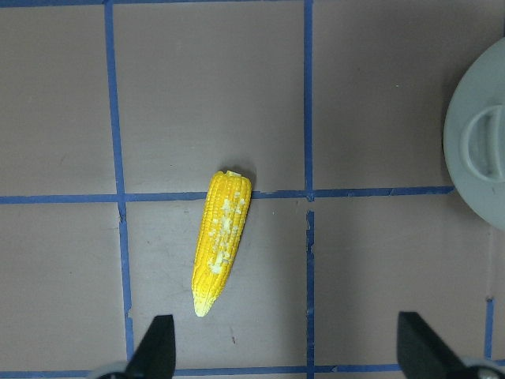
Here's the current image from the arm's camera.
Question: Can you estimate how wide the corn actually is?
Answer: Close to 4.8 centimetres.

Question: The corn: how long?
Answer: Roughly 18.4 centimetres at its longest.

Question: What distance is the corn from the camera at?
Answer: I'd estimate 41.7 centimetres.

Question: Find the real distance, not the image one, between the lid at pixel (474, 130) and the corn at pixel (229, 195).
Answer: Estimated: 25.8 centimetres.

